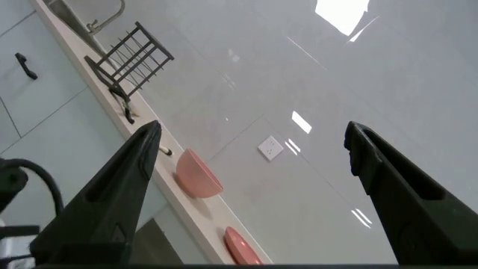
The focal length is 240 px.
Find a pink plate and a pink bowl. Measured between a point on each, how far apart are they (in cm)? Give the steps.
Pink plate: at (233, 235), depth ≈ 59.0 cm
Pink bowl: at (196, 179), depth ≈ 56.7 cm
Gap across the image ≈ 16.4 cm
Depth gap = 59.0 − 56.7 = 2.3 cm
Straight-line distance = √(gap across the image² + depth gap²) = √(16.4² + 2.3²) = 16.6 cm
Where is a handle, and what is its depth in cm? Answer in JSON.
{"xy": [22, 60], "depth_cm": 70.3}
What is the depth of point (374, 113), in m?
1.081
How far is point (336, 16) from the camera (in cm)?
126.3
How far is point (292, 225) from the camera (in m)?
0.998
